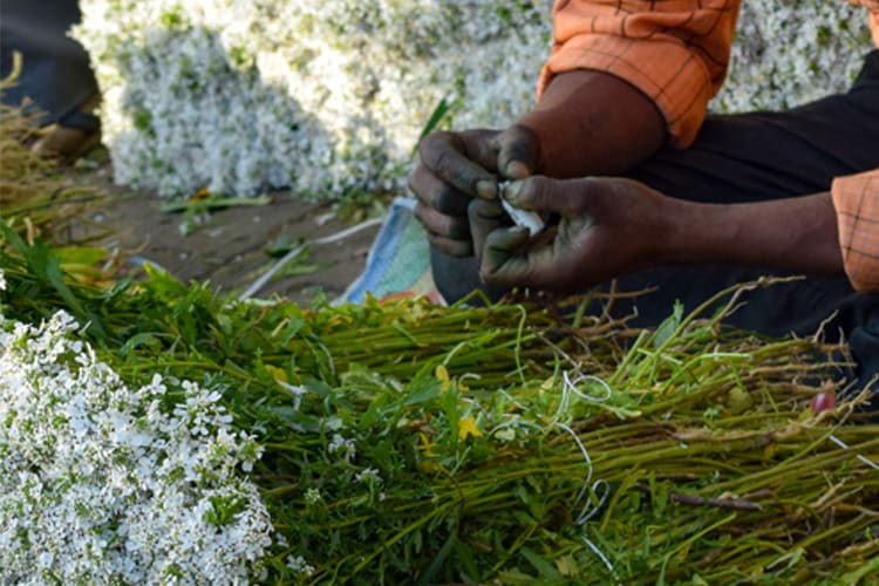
**Question:** How far away does the white string at (587, 506) sit from the point where this was shot?
(A) 5.60 m
(B) 0.74 m
(C) 2.86 m
(D) 1.46 m
**Answer:** (D) 1.46 m

